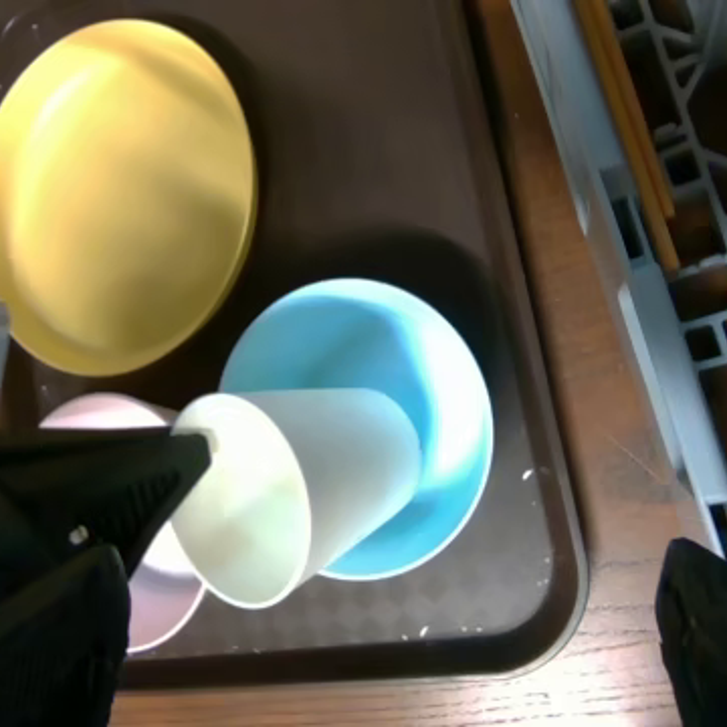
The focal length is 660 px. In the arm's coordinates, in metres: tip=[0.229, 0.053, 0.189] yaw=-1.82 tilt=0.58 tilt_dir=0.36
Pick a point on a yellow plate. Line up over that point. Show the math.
Yellow plate: pixel (114, 180)
Spot straight below the gripper: (543, 459)
Offset right in the image ≈ -0.228 m
Offset up in the image ≈ 0.142 m
Image right, in the arm's axes = (cos(yaw), sin(yaw)) = (cos(-1.82), sin(-1.82)) = (-0.247, -0.969)
Image up, in the arm's axes = (-sin(yaw), cos(yaw)) = (0.969, -0.247)
Move = offset right * image right + offset up * image up = -0.228 * (-0.247, -0.969) + 0.142 * (0.969, -0.247) = (0.194, 0.186) m
Target = tip + move = (0.229, 0.053) + (0.194, 0.186) = (0.423, 0.239) m
Distance to move = sqrt(0.194^2 + 0.186^2) = 0.269 m
Lined up to begin with (within 0.02 m)? 0.269 >= 0.02, so no
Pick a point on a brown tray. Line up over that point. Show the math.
Brown tray: pixel (352, 71)
Spot straight below the gripper: (543, 459)
Offset right in the image ≈ -0.087 m
Offset up in the image ≈ 0.180 m
Image right, in the arm's axes = (cos(yaw), sin(yaw)) = (cos(-1.82), sin(-1.82)) = (-0.247, -0.969)
Image up, in the arm's axes = (-sin(yaw), cos(yaw)) = (0.969, -0.247)
Move = offset right * image right + offset up * image up = -0.087 * (-0.247, -0.969) + 0.180 * (0.969, -0.247) = (0.196, 0.040) m
Target = tip + move = (0.229, 0.053) + (0.196, 0.040) = (0.425, 0.093) m
Distance to move = sqrt(0.196^2 + 0.040^2) = 0.200 m
Lined up to begin with (within 0.02 m)? 0.200 >= 0.02, so no
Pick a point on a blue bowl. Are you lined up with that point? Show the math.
Blue bowl: pixel (352, 332)
Spot straight below the gripper: (543, 459)
Offset right in the image ≈ -0.084 m
Offset up in the image ≈ 0.056 m
Image right, in the arm's axes = (cos(yaw), sin(yaw)) = (cos(-1.82), sin(-1.82)) = (-0.247, -0.969)
Image up, in the arm's axes = (-sin(yaw), cos(yaw)) = (0.969, -0.247)
Move = offset right * image right + offset up * image up = -0.084 * (-0.247, -0.969) + 0.056 * (0.969, -0.247) = (0.075, 0.068) m
Target = tip + move = (0.229, 0.053) + (0.075, 0.068) = (0.304, 0.121) m
Distance to move = sqrt(0.075^2 + 0.068^2) = 0.101 m
Lined up (within 0.02 m)? 0.101 >= 0.02, so no
